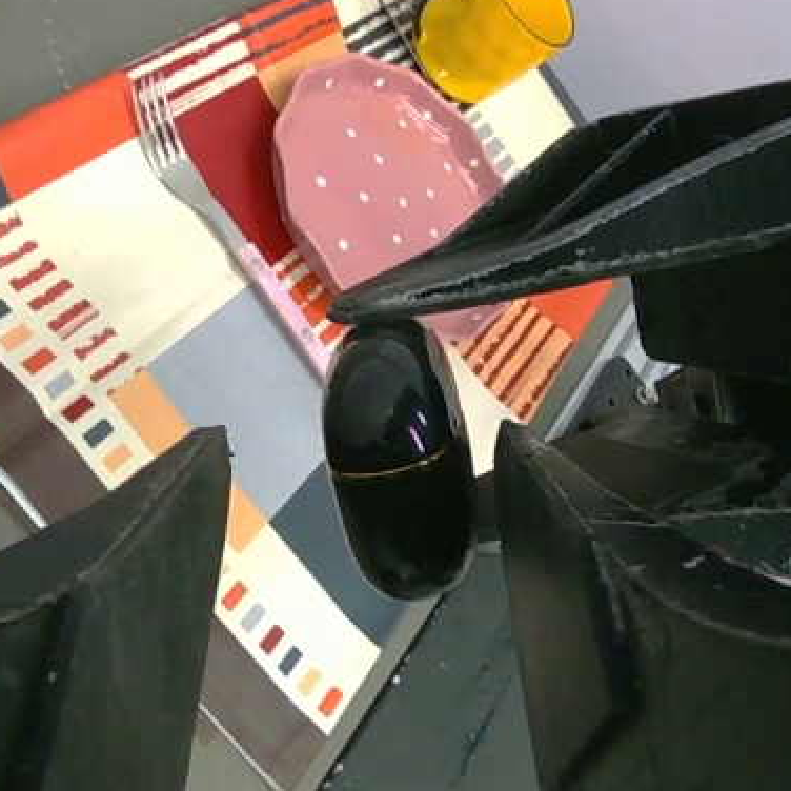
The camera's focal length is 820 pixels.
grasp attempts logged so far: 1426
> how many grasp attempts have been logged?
1426 grasp attempts have been logged so far.
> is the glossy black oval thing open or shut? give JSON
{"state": "shut"}
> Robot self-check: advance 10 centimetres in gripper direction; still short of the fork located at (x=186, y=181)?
Yes.
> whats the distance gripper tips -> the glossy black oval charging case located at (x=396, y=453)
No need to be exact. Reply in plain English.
The distance separating the glossy black oval charging case located at (x=396, y=453) from the fingertips is 2 centimetres.
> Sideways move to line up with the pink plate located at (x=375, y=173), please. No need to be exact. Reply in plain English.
The left-right offset of the pink plate located at (x=375, y=173) with respect to the end effector is 1 centimetre right.
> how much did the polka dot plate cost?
Can't tell the plate's price from a photo.
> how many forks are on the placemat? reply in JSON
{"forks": 1}
